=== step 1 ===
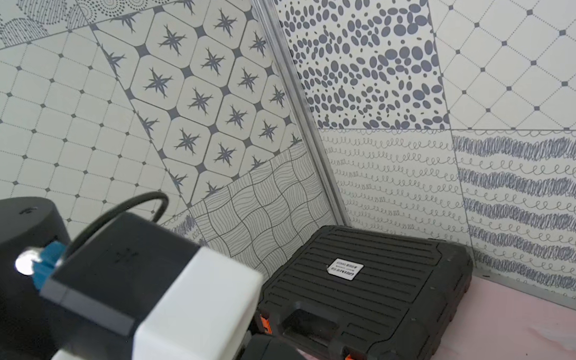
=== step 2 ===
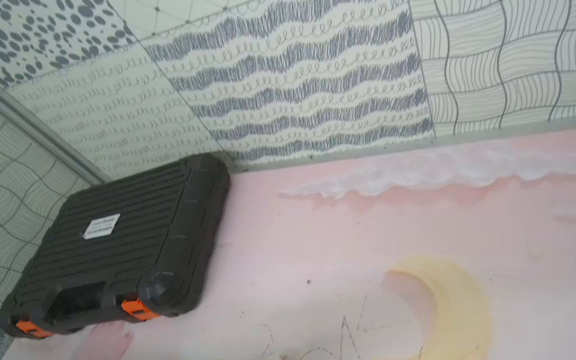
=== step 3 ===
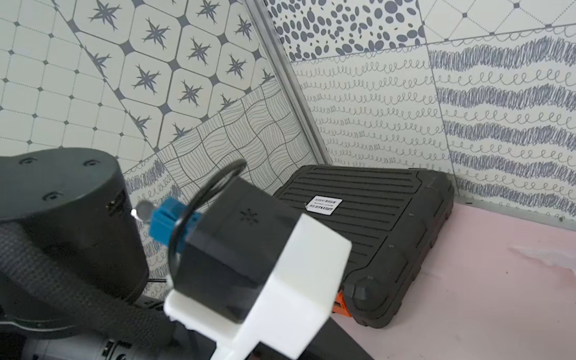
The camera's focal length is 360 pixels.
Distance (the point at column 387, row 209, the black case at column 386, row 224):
0.031 m
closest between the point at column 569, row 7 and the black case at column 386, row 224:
the point at column 569, row 7
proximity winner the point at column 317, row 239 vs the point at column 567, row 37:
the point at column 317, row 239
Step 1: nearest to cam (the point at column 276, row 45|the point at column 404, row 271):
the point at column 404, row 271
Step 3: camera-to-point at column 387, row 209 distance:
0.563 m
